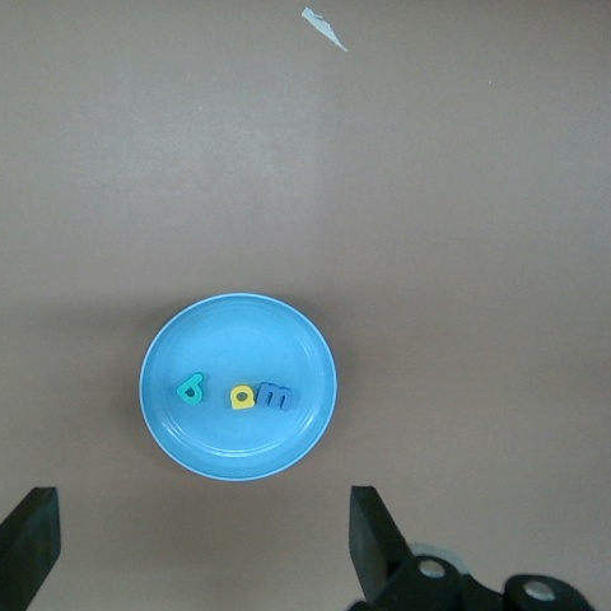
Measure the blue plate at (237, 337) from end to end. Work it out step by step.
Actual size ≈ 19.6 cm
Endpoints: (140, 387), (335, 387)
Size in the image = 335 − 140 = 195 px
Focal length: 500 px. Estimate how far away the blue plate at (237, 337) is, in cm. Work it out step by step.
Distance = focal length × actual size / size in the image = 500 × 19.6 / 195 = 50.3 cm
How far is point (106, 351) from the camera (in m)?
0.50
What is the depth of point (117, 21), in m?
0.45
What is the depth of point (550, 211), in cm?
50.2
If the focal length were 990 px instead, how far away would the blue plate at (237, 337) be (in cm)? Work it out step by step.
Distance = focal length × actual size / size in the image = 990 × 19.6 / 195 = 99.5 cm
